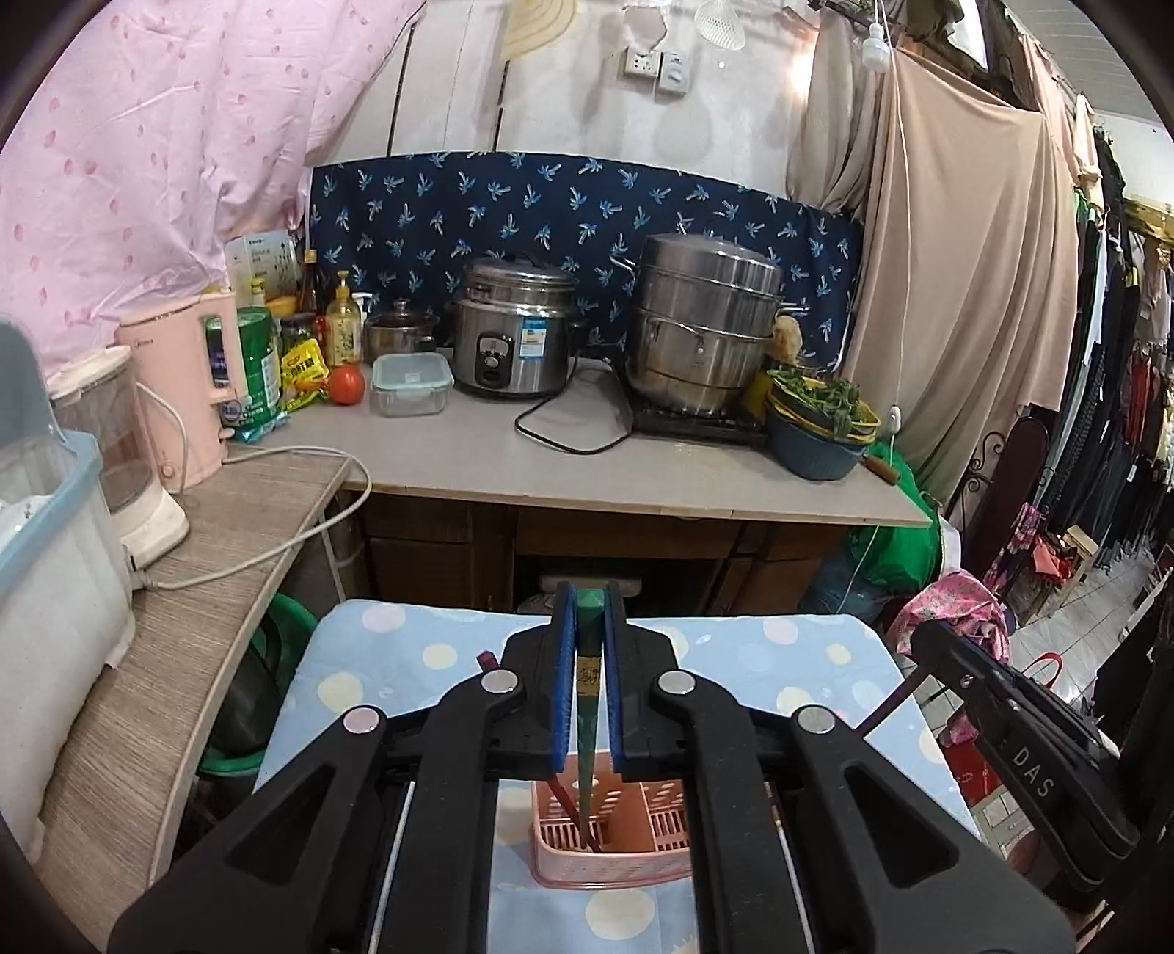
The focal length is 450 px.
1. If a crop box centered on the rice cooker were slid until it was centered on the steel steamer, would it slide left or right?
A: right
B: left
A
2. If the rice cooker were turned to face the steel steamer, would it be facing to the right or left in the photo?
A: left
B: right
B
